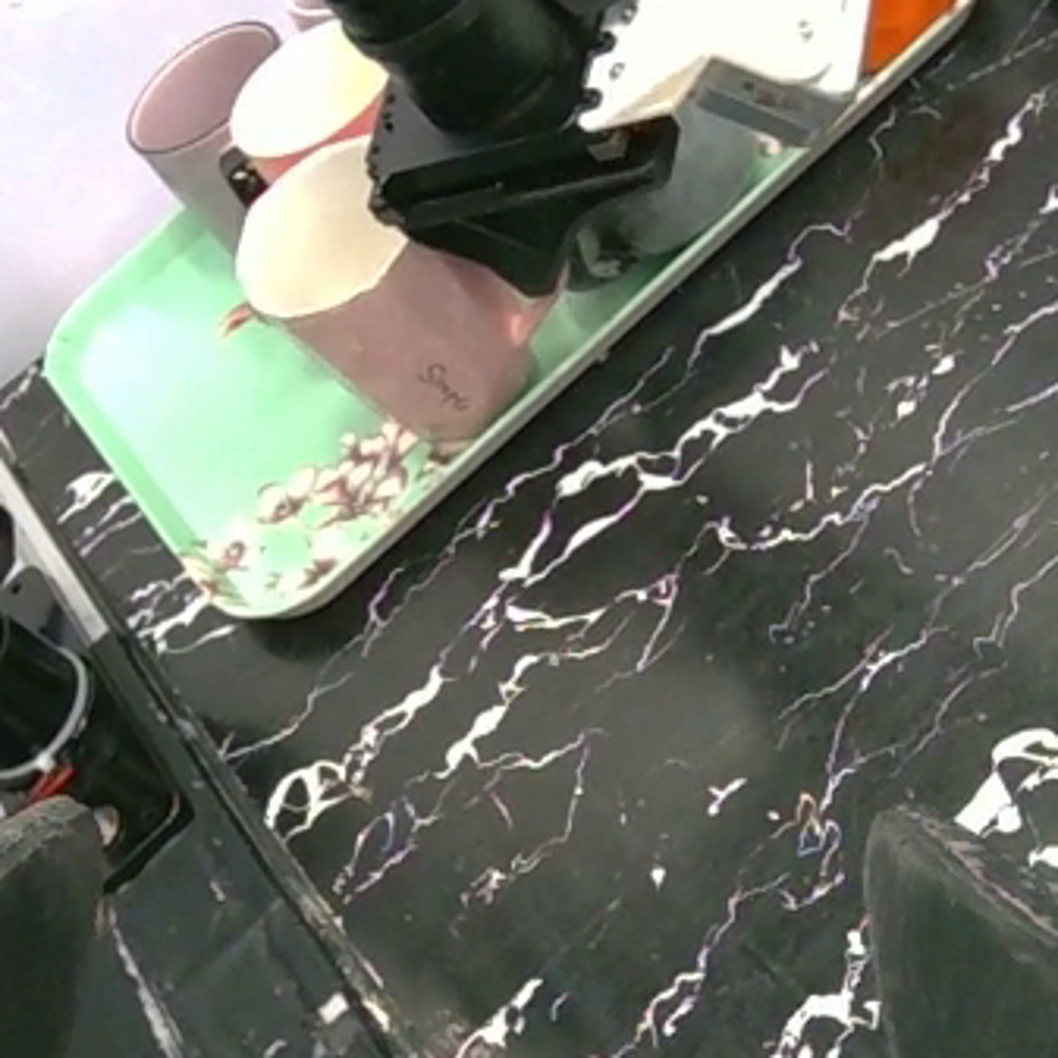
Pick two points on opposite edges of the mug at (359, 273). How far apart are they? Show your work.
Real size: about 12.3 cm
Opposite edges: (271, 193), (505, 406)
Apparent size = sqrt((505 - 271)^2 + (406 - 193)^2) = 316 px
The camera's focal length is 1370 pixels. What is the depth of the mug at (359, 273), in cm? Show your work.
Depth = focal length * real size / apparent size = 1370 * 12.3 / 316 = 53.3 cm
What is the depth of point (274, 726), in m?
0.555
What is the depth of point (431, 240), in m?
0.472
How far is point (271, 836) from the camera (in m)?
0.529
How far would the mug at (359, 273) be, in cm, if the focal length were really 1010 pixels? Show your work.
Depth = focal length * real size / apparent size = 1010 * 12.3 / 316 = 39.3 cm
